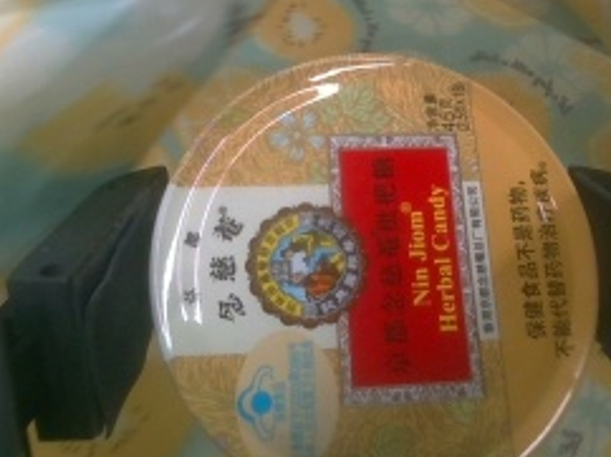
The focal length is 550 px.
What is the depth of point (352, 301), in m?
0.07
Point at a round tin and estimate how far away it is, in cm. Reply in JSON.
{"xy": [374, 263], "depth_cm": 7.3}
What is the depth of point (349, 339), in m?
0.07
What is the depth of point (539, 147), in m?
0.08
